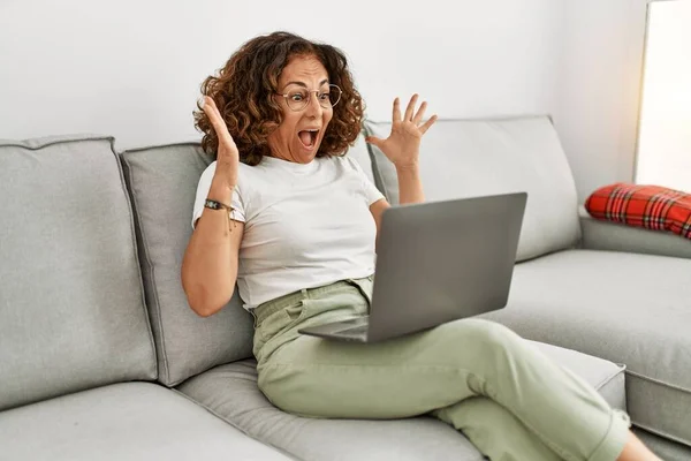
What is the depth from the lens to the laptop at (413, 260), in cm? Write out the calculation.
Edge pixels: (300, 330), (507, 304)
True size across the view ≈ 35.5 cm
Apparent size = √((507 - 300)² + (330 - 304)²) = 209 px
Focal length ≈ 740 px
Depth = focal length · true size / apparent size = 740 · 35.5 / 209 = 125.7 cm
